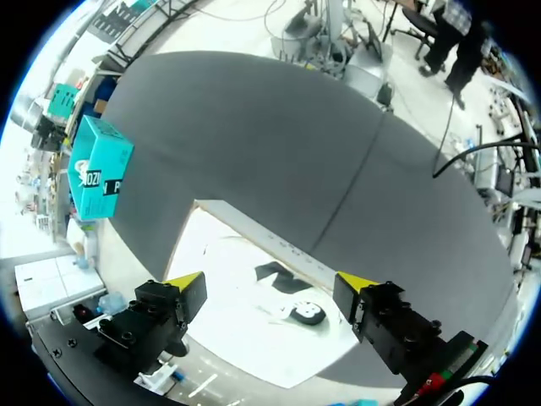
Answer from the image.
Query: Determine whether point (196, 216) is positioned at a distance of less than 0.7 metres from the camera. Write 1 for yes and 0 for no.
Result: 1
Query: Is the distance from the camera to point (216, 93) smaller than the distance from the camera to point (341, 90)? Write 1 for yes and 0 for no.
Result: 0
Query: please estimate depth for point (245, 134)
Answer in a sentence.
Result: It's about 0.361 metres away.
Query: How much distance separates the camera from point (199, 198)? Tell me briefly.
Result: 0.386 metres or so.
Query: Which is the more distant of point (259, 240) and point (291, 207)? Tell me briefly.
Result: point (291, 207)
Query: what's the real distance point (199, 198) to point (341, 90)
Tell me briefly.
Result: 0.409 metres
